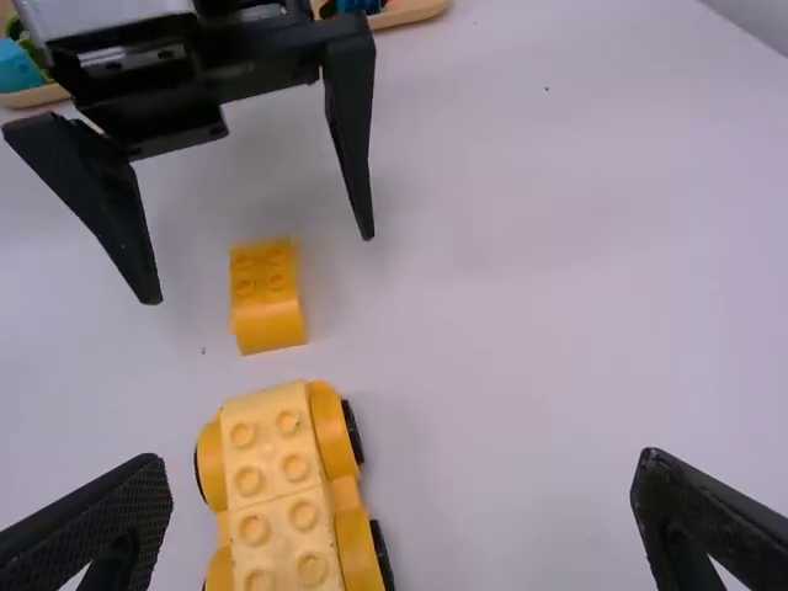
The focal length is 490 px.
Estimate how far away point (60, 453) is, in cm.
20.9
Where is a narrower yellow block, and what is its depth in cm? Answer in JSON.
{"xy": [266, 320], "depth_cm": 22.3}
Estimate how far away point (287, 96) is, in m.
0.353
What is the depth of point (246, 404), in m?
0.179
